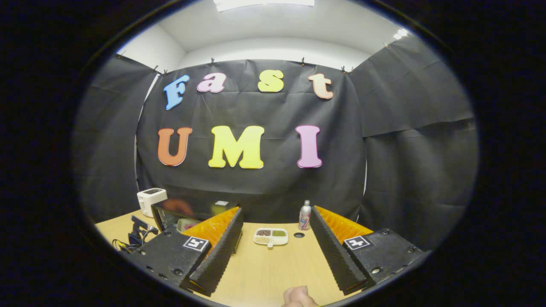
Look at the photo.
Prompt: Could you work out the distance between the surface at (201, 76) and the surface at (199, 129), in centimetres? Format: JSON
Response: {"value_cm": 58.5}

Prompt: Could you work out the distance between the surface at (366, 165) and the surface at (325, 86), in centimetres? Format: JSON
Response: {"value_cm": 82.7}

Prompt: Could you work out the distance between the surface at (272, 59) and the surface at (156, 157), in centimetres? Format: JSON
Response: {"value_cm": 141.3}

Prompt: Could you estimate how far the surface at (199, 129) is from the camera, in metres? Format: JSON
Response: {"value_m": 0.847}

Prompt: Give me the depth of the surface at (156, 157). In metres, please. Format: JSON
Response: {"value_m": 0.791}

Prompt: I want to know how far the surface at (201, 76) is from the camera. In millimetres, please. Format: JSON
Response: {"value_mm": 884}

